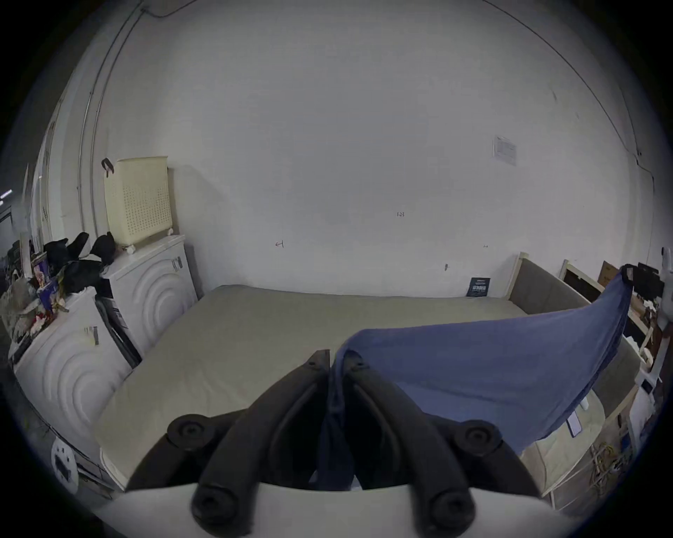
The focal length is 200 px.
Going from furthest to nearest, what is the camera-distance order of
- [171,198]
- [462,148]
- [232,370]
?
[171,198], [462,148], [232,370]

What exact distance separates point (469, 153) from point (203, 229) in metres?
1.613

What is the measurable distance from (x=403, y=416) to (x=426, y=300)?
1.154 m

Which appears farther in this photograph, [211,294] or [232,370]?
[211,294]

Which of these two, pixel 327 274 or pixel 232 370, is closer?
pixel 232 370

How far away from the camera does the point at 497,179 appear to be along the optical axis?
83.8cm

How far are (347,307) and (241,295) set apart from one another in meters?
0.592

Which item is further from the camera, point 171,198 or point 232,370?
point 171,198

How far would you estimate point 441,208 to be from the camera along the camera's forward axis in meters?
0.946

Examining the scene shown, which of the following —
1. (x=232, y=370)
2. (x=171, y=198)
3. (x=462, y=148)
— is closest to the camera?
(x=232, y=370)

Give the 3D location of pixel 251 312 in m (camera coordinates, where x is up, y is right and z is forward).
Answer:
(-0.209, -0.416, 0.896)

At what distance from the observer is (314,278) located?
44.84 inches

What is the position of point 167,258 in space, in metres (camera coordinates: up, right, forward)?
(0.060, -0.906, 0.812)

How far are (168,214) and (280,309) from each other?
2.986 feet

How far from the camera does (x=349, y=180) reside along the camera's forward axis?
92.3 centimetres

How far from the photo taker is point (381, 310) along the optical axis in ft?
3.218

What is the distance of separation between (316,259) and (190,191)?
0.907 meters

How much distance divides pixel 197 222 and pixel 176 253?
0.248m

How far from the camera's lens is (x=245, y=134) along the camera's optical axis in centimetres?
82.6

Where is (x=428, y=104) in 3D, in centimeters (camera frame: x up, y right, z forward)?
(85.6, 47.4, 72.4)

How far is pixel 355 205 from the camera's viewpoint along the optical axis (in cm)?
97.1

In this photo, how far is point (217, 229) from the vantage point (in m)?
1.043

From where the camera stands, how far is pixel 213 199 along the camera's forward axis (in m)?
0.970
